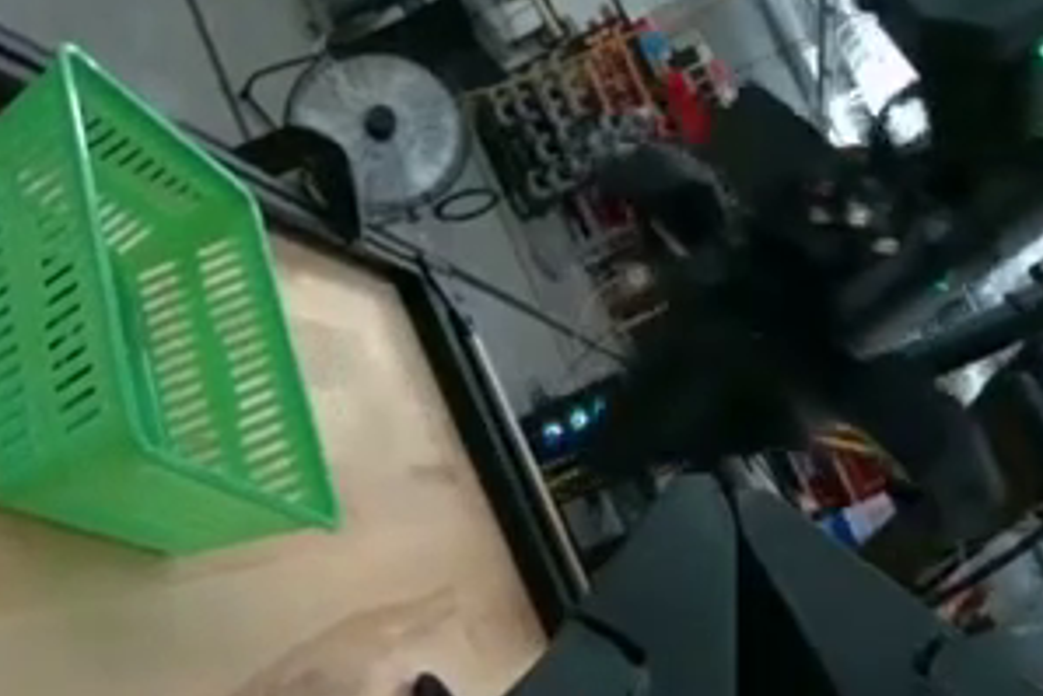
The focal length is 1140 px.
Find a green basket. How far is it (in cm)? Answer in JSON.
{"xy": [92, 327], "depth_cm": 32.6}
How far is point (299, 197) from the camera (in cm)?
73.5
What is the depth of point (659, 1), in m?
3.843
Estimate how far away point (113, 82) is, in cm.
40.4
